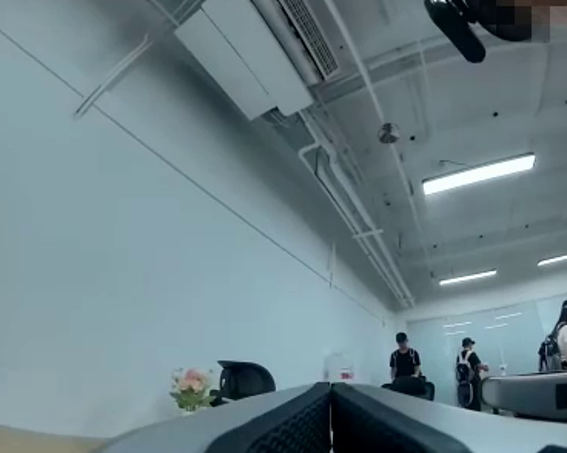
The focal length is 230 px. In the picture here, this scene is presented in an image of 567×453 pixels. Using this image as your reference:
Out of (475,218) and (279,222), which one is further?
(475,218)

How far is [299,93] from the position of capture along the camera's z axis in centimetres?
164.0

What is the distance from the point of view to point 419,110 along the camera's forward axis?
7.395ft

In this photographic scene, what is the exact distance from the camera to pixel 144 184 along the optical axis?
1.205 m

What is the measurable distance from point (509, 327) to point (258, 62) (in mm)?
6047

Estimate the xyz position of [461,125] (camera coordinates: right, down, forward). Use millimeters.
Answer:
(2051, -1317, 2247)

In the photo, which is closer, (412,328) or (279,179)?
(279,179)

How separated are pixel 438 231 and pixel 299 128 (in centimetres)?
349.4

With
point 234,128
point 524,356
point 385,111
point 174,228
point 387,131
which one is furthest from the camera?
point 524,356

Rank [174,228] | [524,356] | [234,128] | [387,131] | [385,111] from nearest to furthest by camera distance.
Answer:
[174,228] → [387,131] → [234,128] → [385,111] → [524,356]

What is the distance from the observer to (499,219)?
3.369m

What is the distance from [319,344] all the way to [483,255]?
4697 millimetres

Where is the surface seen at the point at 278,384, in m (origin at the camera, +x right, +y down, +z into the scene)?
(-0.078, 1.147, 1.471)

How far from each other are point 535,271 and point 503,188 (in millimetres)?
2722

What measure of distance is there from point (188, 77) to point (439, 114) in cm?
253.4

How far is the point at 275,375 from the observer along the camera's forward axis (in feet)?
4.868

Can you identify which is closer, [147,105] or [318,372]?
[147,105]

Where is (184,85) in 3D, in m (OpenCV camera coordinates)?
(-0.750, -1.047, 1.620)

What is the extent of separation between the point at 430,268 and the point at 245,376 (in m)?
5.348

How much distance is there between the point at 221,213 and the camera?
5.285ft

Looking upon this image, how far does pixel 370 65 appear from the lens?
1687mm

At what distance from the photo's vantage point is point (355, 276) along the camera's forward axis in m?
3.373

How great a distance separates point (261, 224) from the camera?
1.940 m
